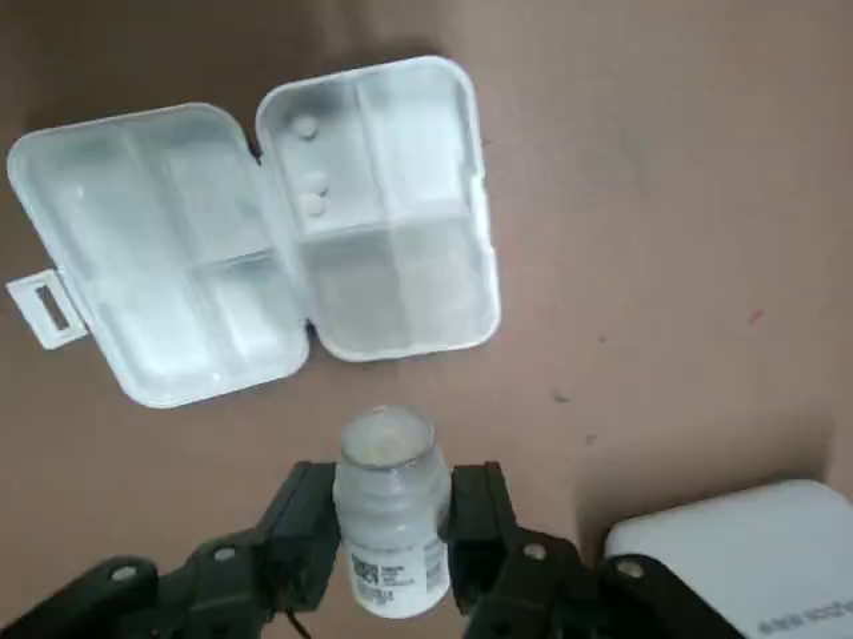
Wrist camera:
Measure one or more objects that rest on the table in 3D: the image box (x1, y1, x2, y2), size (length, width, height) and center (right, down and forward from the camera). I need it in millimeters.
- white plastic pill box: [8, 57, 500, 407], [161, 109, 34], [-58, -26, 194] mm

